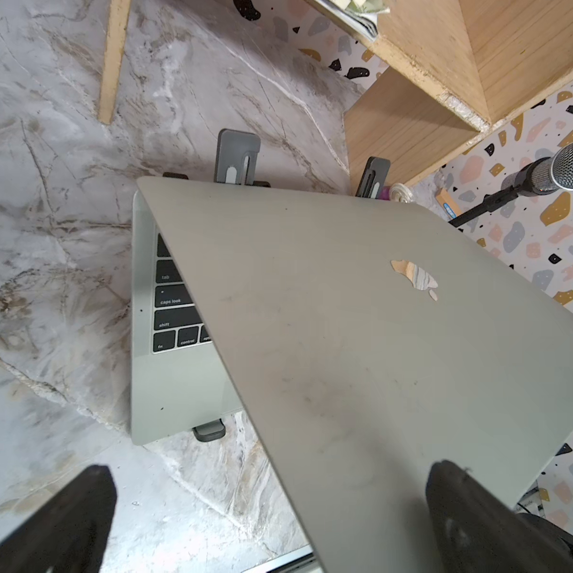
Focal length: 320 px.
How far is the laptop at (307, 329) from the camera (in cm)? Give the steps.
Real size ≈ 20.6 cm
Edge pixels: (141, 197), (519, 498)
Apparent size = √((519 - 141)² + (498 - 197)²) = 483 px
Distance = focal length · real size / apparent size = 320 · 20.6 / 483 = 13.6 cm
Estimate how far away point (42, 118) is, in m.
0.316
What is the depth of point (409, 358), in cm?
15.2
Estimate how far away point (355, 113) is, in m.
0.554
